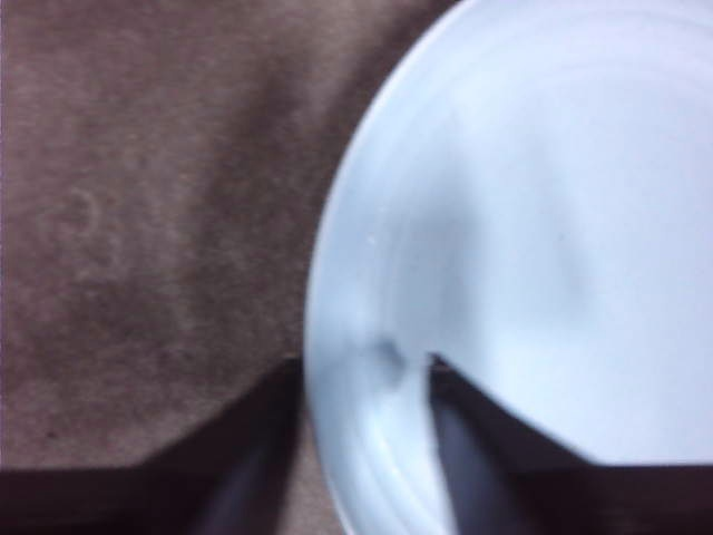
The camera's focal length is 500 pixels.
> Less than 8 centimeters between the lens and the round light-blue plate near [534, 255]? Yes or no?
No.
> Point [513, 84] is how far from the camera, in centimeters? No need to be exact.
14 centimeters.
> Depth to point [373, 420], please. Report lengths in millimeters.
127 millimeters.
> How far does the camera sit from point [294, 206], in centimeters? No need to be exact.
14 centimeters.
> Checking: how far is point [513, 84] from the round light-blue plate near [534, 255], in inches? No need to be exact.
2 inches.
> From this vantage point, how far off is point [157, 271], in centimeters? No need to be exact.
13 centimeters.
